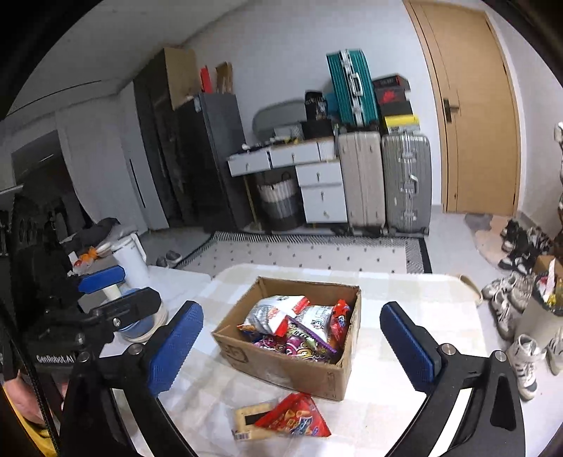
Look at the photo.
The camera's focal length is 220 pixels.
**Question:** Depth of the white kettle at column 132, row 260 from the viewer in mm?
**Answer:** 887 millimeters.

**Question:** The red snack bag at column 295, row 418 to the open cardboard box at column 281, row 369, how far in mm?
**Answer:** 76 millimeters.

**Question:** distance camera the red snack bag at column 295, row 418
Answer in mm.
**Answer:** 212 millimeters.

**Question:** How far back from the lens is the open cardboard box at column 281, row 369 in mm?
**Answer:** 264 millimeters.

